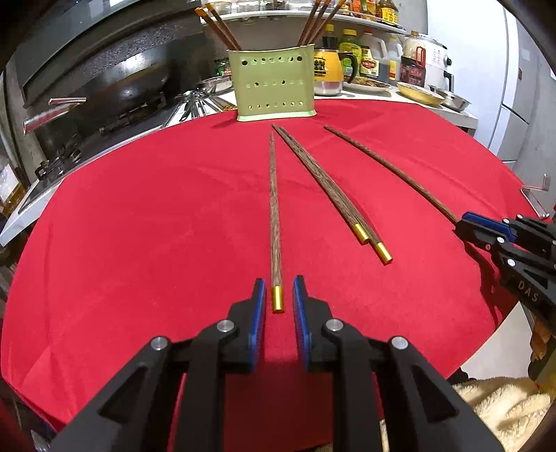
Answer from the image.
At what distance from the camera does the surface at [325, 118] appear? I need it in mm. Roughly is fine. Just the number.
321
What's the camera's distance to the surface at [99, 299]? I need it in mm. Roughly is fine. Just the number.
127
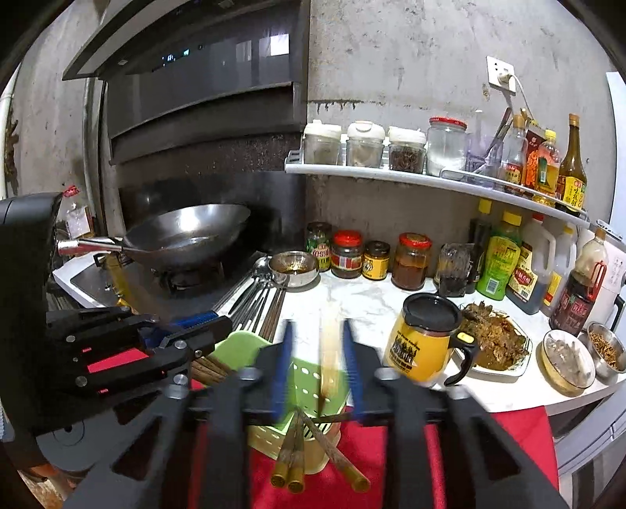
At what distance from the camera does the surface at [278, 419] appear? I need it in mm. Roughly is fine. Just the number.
68
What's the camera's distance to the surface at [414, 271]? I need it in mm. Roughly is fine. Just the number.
553
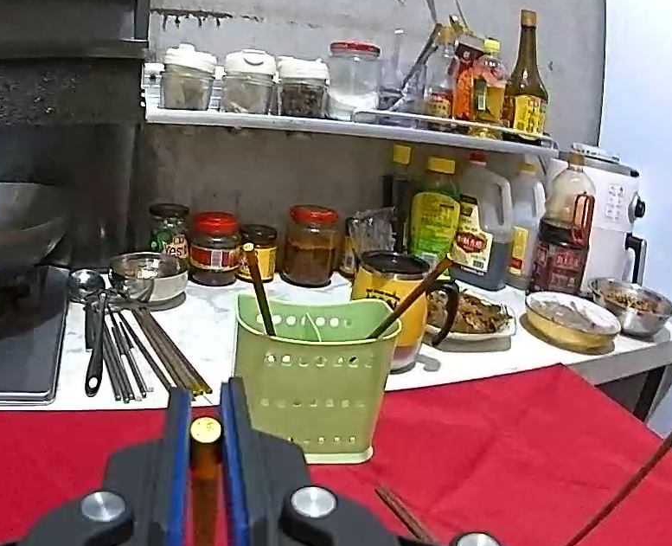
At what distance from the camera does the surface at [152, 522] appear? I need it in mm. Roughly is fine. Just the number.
73
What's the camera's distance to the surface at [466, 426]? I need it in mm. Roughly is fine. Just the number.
563
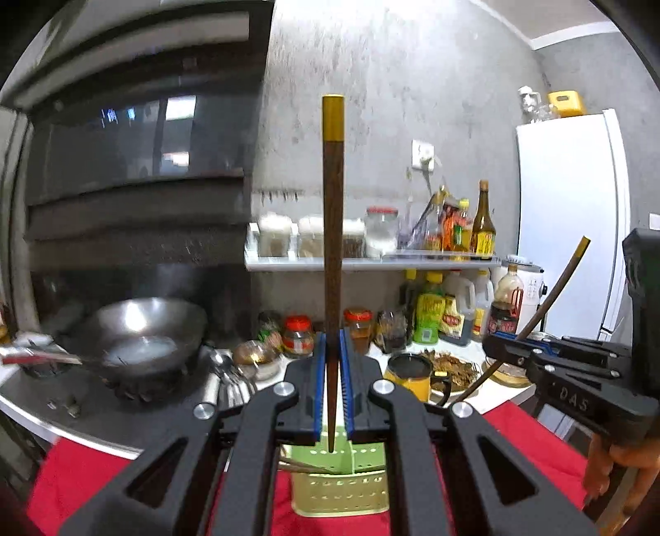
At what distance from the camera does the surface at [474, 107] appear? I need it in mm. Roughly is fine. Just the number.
721
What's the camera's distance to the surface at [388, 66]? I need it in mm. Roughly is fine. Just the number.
616
